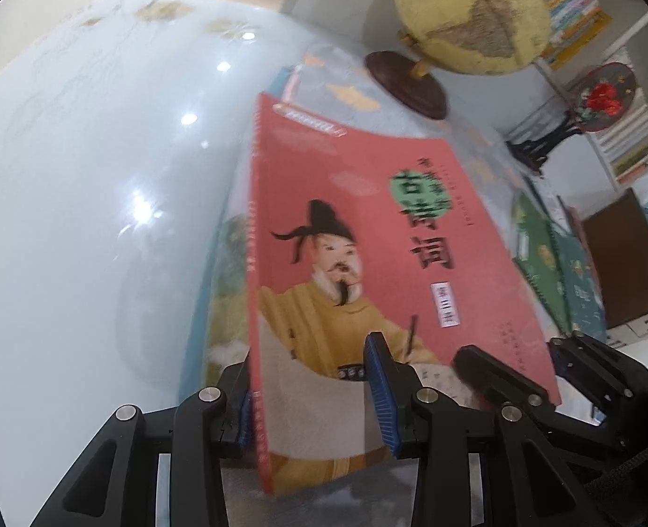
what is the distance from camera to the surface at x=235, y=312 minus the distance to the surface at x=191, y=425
6.3 cm.
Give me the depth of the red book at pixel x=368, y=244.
14.7 cm.
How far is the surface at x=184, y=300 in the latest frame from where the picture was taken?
12.3 cm.
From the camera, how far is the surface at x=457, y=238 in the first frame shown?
16.3 cm.
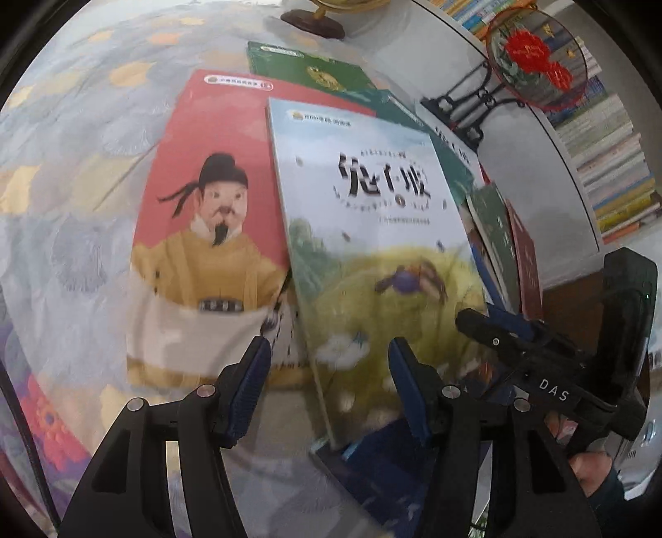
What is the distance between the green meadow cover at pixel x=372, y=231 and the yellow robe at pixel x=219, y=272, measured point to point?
8.7 cm.
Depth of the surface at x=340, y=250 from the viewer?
13.3 cm.
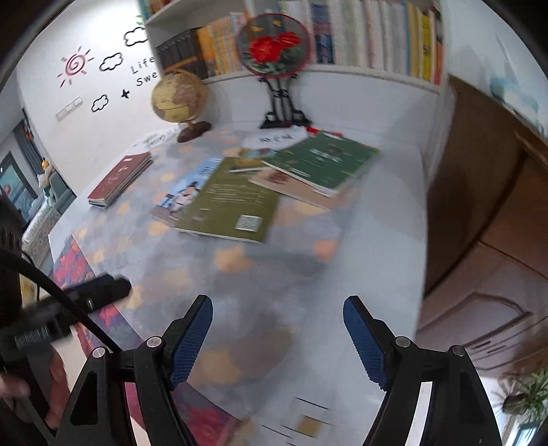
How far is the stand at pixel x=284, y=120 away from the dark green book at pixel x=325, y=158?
25.2 cm.
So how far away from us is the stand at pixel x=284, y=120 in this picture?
53.3 cm.
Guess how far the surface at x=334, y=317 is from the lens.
22.1 cm.
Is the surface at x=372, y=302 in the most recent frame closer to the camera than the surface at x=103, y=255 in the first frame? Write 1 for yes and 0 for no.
0
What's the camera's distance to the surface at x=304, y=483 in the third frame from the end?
7.5 cm.
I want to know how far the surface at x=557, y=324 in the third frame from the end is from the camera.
26.3 cm.
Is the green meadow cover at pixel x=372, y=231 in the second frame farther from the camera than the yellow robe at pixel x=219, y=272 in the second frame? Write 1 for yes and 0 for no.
1
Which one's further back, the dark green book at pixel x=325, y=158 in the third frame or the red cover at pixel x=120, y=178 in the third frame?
The red cover.
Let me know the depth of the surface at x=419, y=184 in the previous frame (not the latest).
17.7 cm.
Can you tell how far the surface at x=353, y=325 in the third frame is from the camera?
9.5 cm.
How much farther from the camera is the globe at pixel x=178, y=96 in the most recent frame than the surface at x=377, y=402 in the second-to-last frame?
33.7 cm.
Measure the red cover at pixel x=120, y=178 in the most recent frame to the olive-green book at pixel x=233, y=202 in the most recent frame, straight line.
43.0 cm.
